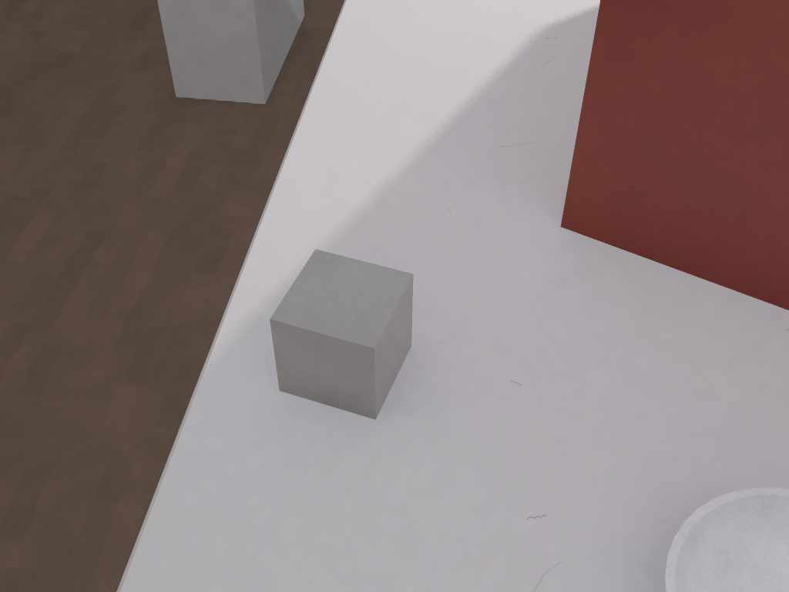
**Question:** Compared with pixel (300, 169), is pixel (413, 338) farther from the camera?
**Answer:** no

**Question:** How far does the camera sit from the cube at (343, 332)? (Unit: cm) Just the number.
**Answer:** 33.0

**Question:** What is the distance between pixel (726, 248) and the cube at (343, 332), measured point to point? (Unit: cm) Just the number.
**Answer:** 18.2

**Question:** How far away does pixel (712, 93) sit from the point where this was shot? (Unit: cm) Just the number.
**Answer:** 35.5

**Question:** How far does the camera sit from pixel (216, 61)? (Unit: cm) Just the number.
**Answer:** 191.5

